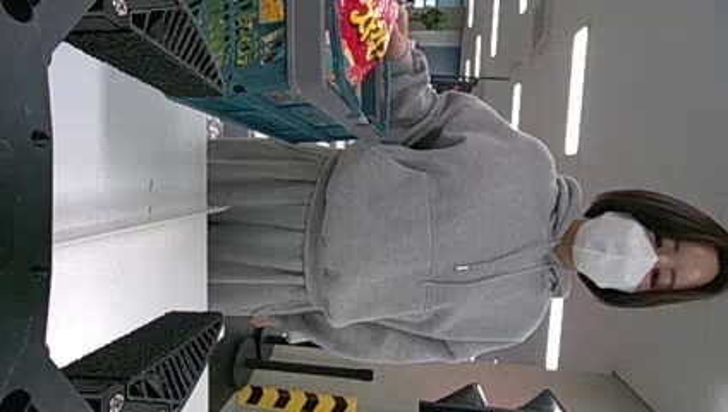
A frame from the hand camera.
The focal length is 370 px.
Pick the nearer of the point at <589, 28> and the point at <493, 150>.
The point at <493, 150>.
I'm trying to figure out how much farther back the point at <601, 157> is than the point at <189, 129>. Any idea? Answer in m.
About 2.63m.
distance camera the point at <409, 383>
Answer in m.
About 2.66m.
